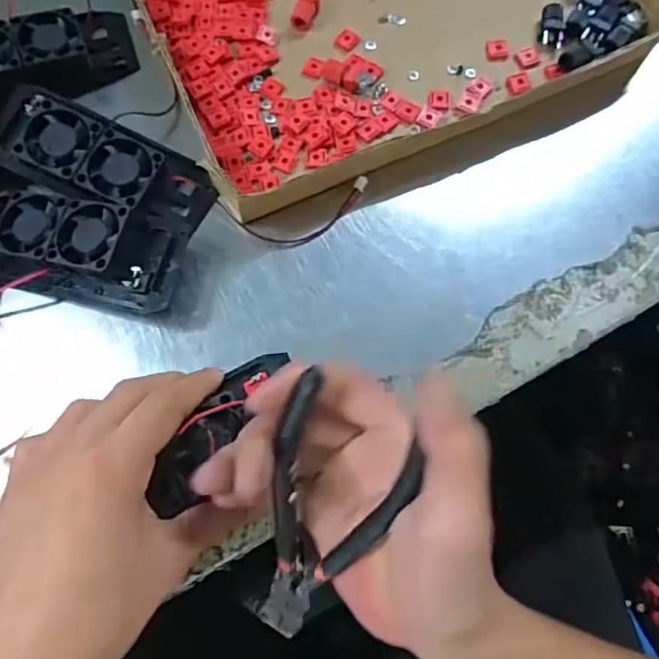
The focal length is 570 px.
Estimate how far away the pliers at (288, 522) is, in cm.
24.6
